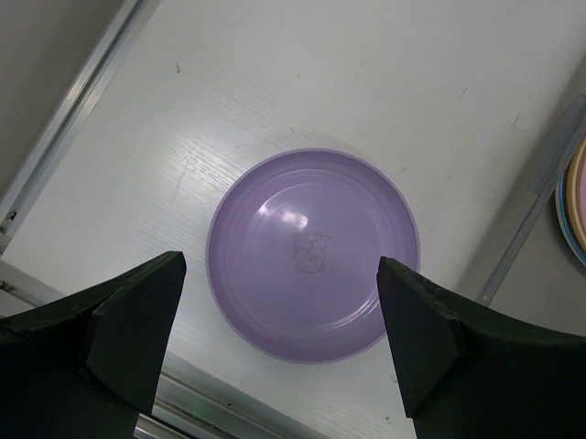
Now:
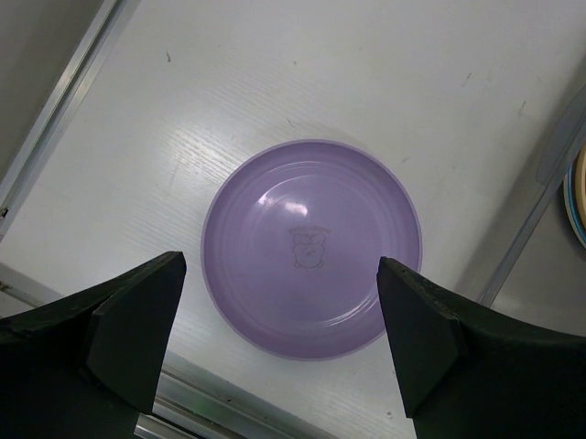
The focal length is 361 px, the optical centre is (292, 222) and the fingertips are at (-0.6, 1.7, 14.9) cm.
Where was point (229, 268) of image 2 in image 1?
[232, 272]
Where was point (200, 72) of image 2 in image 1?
[207, 83]
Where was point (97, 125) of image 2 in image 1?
[107, 132]
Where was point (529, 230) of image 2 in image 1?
[523, 236]
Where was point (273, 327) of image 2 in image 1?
[274, 331]
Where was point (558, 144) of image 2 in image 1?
[550, 155]
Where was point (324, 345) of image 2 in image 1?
[324, 348]
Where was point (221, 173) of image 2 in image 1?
[226, 179]
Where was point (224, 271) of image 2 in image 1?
[228, 275]
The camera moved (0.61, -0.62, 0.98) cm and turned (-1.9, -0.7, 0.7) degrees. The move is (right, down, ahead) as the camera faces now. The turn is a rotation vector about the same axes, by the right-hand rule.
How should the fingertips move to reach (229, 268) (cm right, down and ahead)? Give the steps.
Same point in image 1: (232, 272)
Lens distortion: small
Without the rotation = (232, 272) rotated by (1.9, 0.7, -0.7) degrees = (237, 260)
Shift in x = 237 - 229 = 8 px, too small to triangulate
Estimated depth ~ 33.2 cm
Right of the camera = (x - centre x) * depth / focal length = (229 - 292) * 33.2 / 361 = -5.8 cm
Down from the camera = (y - centre y) * depth / focal length = (268 - 222) * 33.2 / 361 = 4.2 cm
Offset = (right, down, depth) - fingertips = (-5.8, 4.2, 33.2) - (-0.6, 1.7, 14.9) = (-5.2, 2.5, 18.3) cm
Between the fingers? no
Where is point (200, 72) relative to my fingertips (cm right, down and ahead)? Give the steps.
Same point in image 1: (207, 83)
Lens distortion: small
Without the rotation = (207, 83) rotated by (1.9, 0.7, -0.7) degrees = (209, 71)
Shift in x = 209 - 200 = 9 px, too small to triangulate
Estimated depth ~ 33.1 cm
Right of the camera ~ -8.6 cm
Down from the camera ~ -13.9 cm
Offset = (right, down, depth) - fingertips = (-8.6, -13.9, 33.1) - (-0.6, 1.7, 14.9) = (-8.0, -15.6, 18.2) cm
Between the fingers? no
